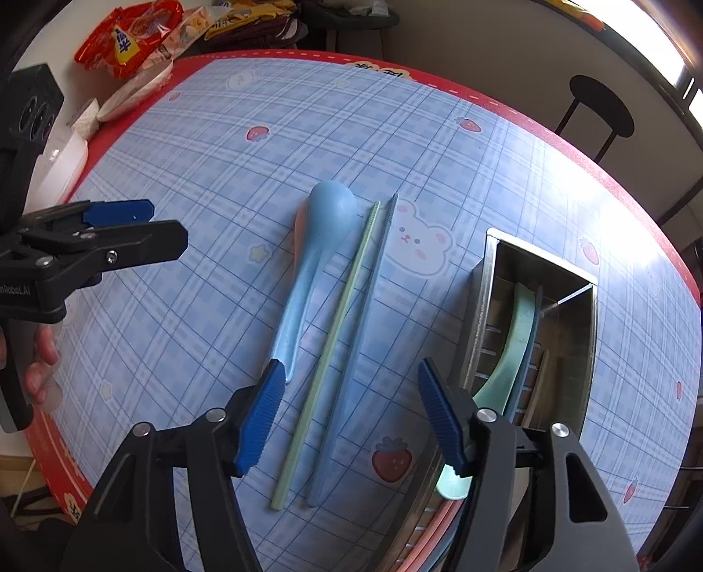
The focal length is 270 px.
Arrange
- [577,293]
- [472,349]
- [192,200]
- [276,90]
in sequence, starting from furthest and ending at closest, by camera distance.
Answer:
[276,90] > [192,200] > [577,293] > [472,349]

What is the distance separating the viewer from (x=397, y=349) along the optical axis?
164mm

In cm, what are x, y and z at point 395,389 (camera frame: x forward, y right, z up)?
(15.6, 2.8, -5.9)

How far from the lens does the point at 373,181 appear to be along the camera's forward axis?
0.675 ft

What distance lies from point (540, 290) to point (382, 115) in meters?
0.22

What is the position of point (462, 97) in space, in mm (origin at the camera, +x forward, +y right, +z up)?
(254, 142, 246)

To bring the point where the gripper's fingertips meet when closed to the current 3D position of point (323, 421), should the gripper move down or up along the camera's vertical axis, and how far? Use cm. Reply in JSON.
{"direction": "down", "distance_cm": 4.2}

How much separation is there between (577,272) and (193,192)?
0.32 metres

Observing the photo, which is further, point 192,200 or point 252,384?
point 192,200

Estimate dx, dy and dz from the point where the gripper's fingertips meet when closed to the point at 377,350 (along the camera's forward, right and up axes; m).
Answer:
(0.035, 0.016, 0.001)

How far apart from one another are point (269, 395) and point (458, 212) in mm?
185

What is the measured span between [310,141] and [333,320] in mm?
171

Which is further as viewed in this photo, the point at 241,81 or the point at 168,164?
the point at 241,81

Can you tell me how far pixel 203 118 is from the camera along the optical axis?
25.6cm

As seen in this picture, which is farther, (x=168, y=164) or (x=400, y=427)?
(x=168, y=164)

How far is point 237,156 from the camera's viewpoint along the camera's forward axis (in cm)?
22.4

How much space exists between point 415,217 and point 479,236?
0.05 m

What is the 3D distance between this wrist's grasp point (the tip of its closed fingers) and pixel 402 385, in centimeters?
4.6

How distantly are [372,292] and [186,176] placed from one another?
0.22 m

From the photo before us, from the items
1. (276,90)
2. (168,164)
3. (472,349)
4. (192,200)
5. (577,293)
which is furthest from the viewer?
(276,90)

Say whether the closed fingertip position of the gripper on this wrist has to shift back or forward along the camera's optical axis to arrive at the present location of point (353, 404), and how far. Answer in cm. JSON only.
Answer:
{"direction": "forward", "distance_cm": 2.5}

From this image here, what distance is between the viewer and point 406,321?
0.17 m

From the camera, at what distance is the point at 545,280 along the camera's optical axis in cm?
15.2

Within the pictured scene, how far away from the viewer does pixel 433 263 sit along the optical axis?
181 millimetres

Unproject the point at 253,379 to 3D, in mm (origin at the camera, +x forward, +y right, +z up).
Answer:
(160, -62, -55)

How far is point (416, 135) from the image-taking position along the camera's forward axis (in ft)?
0.74

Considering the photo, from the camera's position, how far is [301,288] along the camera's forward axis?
0.532 ft
